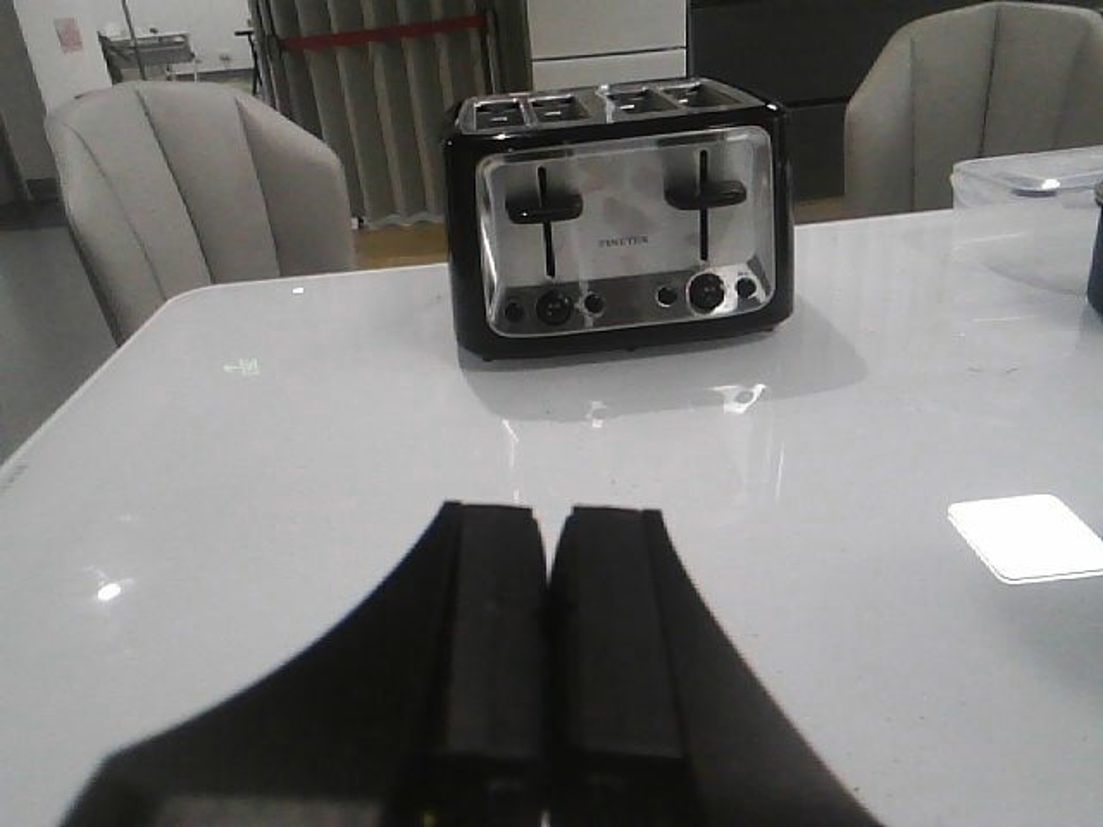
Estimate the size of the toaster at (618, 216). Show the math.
Real span: about 24.9 cm
Opposite edges: (448, 230), (790, 203)
Span in the image = sqrt((790 - 448)^2 + (230 - 203)^2) = 343 px
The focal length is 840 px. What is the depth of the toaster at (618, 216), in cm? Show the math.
Depth = focal length * real span / span in the image = 840 * 24.9 / 343 = 61.0 cm
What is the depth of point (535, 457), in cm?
52.3
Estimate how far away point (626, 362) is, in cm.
64.4
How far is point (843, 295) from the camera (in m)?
0.74
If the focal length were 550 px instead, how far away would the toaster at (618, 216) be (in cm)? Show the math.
Depth = focal length * real span / span in the image = 550 * 24.9 / 343 = 39.9 cm
